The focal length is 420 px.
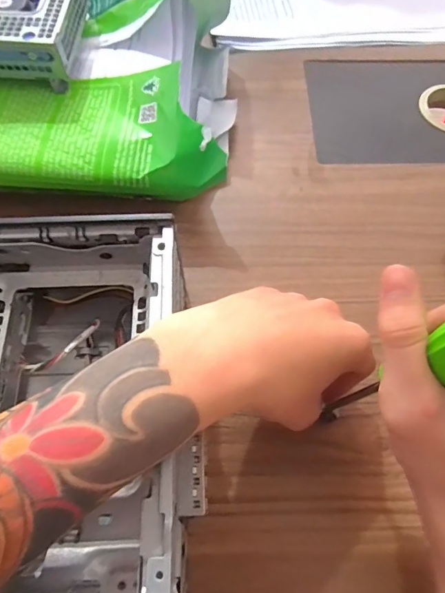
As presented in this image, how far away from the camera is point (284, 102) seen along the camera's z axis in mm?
437

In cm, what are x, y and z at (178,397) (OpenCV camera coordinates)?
(-1.8, 4.2, 17.7)

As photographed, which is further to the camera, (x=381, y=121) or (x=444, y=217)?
(x=381, y=121)

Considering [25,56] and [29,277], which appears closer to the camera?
[29,277]

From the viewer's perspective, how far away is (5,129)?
342mm

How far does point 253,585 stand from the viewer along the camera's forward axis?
0.259 metres

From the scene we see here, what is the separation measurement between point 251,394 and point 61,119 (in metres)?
0.283

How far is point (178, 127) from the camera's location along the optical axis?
1.056 ft

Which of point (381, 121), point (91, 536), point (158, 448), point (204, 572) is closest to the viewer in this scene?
point (158, 448)

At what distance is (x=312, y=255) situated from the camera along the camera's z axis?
0.359 meters

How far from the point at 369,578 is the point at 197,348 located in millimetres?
195

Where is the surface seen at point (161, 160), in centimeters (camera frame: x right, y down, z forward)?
(-4.7, -10.4, 32.3)

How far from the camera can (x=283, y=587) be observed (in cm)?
25.7

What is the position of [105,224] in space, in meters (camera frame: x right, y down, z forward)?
(-0.071, -0.044, 0.255)

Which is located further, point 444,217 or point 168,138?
point 444,217

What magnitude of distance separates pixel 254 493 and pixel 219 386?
0.449ft

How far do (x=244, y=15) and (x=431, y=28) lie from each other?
0.736 ft

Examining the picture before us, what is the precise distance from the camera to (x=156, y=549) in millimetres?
185

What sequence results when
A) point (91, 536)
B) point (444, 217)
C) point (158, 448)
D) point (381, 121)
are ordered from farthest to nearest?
point (381, 121) > point (444, 217) > point (91, 536) > point (158, 448)

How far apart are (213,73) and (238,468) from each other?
15.06 inches

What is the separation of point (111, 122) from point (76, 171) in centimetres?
5.3

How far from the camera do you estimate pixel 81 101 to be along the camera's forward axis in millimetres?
353

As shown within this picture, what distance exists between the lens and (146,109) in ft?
1.117
